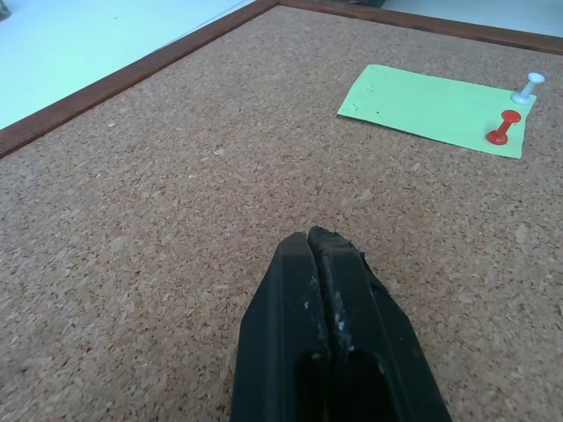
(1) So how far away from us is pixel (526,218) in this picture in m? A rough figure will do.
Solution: The camera is separated from pixel (526,218) by 0.11 metres.
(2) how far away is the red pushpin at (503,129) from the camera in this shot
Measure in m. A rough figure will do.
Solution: The red pushpin at (503,129) appears at a camera distance of 0.14 metres.
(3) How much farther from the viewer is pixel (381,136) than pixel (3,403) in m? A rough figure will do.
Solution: The camera's distance to pixel (381,136) is greater than its distance to pixel (3,403) by 0.06 metres.
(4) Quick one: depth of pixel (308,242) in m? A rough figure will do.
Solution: The distance from the camera to pixel (308,242) comes out to 0.09 metres.
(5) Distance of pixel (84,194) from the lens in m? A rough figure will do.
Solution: Pixel (84,194) appears at a camera distance of 0.13 metres.
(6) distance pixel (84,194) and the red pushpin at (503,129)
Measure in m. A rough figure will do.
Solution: From pixel (84,194) to the red pushpin at (503,129) it is 0.17 metres.
